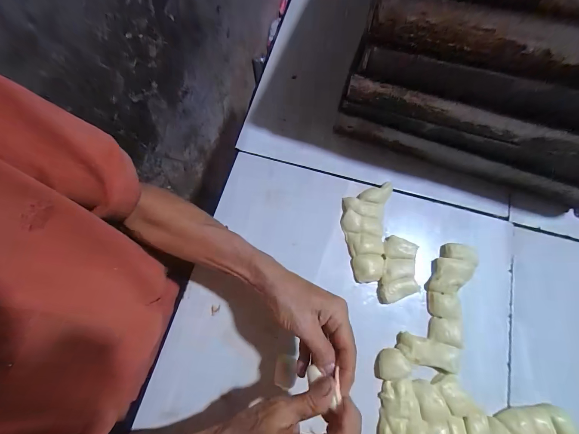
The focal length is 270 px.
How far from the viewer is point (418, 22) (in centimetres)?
30.0

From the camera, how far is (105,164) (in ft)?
0.935

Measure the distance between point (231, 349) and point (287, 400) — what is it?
0.530 ft

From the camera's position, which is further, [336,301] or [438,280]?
[438,280]

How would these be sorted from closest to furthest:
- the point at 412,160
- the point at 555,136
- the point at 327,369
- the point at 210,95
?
the point at 327,369 < the point at 555,136 < the point at 412,160 < the point at 210,95

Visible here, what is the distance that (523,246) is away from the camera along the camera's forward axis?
467 millimetres

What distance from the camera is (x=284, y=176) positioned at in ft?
1.609

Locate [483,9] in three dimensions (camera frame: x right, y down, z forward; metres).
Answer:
(0.196, -0.210, 0.271)

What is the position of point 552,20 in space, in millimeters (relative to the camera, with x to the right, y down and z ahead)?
(252, -189, 257)

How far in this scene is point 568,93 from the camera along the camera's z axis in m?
0.308

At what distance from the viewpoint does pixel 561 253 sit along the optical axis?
17.92 inches

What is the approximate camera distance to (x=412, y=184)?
476 mm

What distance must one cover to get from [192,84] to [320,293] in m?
0.913

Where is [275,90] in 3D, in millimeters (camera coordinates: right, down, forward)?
(-31, -270, 569)

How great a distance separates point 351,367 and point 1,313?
0.958 feet

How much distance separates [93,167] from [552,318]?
0.726 metres

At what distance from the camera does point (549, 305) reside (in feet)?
1.541

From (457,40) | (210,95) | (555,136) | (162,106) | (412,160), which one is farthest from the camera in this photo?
(210,95)

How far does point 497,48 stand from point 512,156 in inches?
7.16

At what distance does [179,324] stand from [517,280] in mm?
583

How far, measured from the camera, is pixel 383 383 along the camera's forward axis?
0.382 metres

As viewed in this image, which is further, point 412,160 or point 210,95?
point 210,95

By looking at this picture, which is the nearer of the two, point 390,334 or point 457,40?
point 457,40
